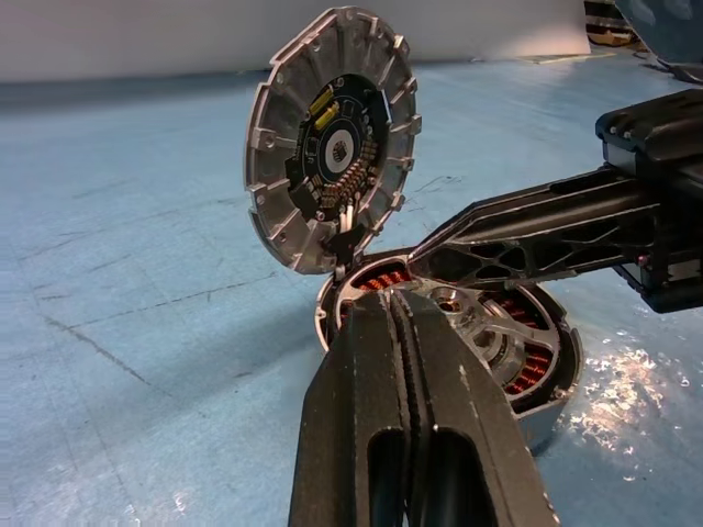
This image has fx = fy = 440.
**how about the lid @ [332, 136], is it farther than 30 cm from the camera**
nope

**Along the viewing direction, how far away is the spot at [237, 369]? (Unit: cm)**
17.6 cm

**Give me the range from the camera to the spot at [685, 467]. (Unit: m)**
0.153 m

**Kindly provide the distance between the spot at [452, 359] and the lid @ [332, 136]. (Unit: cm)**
10.6 cm

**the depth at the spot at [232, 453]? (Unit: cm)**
14.5 cm

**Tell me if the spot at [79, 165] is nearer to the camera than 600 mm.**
yep

